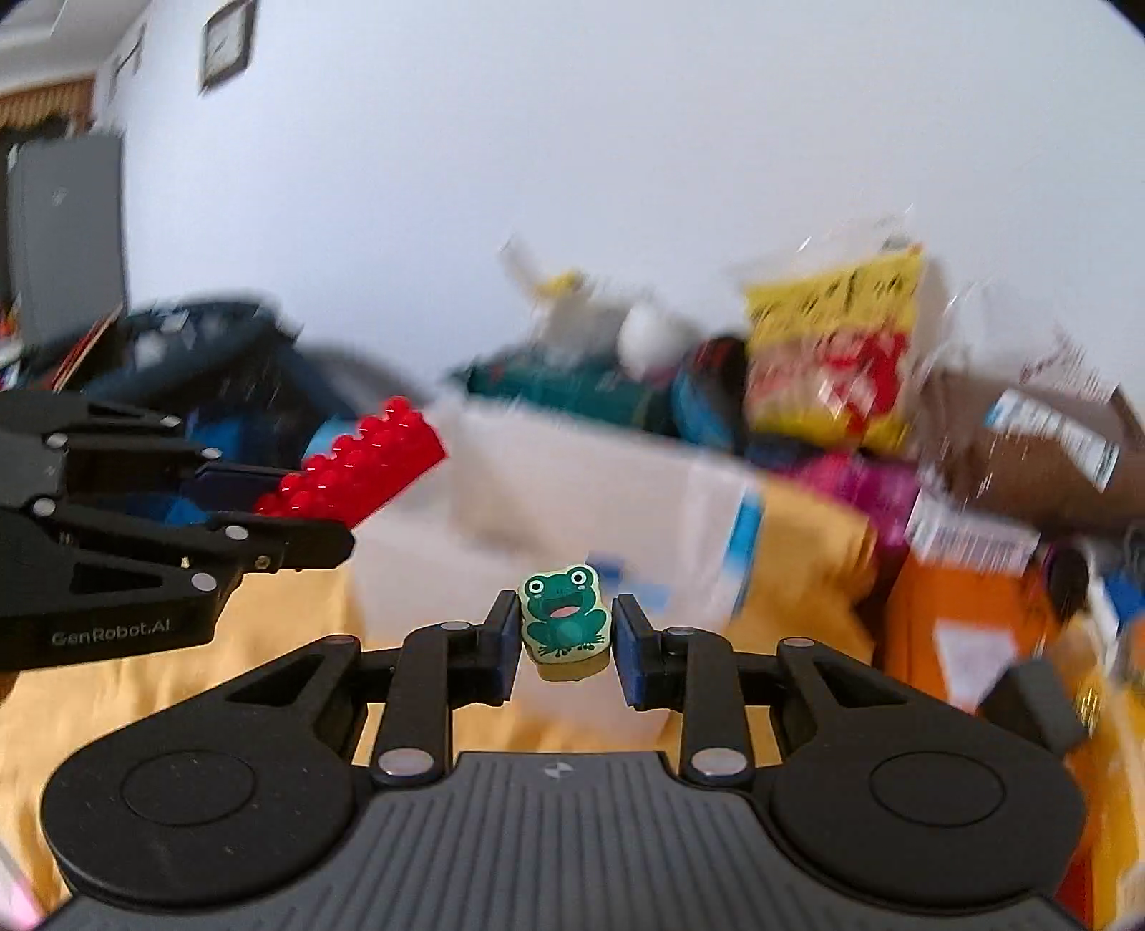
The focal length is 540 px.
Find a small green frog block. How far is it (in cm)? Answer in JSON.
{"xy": [562, 621], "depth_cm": 13.2}
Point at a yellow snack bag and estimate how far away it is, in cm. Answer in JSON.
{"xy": [834, 357], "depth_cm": 52.1}
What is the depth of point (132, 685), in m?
0.29
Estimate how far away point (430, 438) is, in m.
0.19
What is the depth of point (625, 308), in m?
0.70
